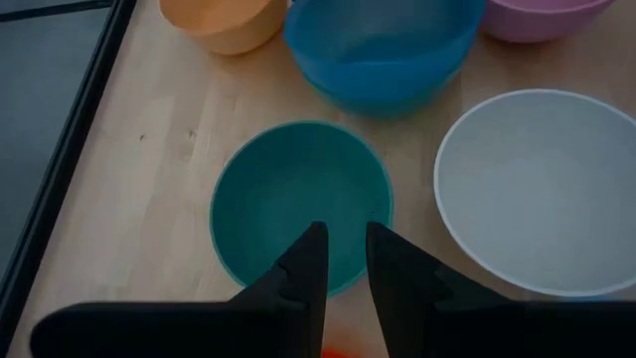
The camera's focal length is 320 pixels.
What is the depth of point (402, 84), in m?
0.269
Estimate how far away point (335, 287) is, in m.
0.235
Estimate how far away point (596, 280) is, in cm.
20.7
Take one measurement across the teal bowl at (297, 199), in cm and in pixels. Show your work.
Real size ≈ 15.0 cm
Edges: (213, 195), (391, 217)
Size in pixels = sqrt((391 - 213)^2 + (217 - 195)^2) = 179 px
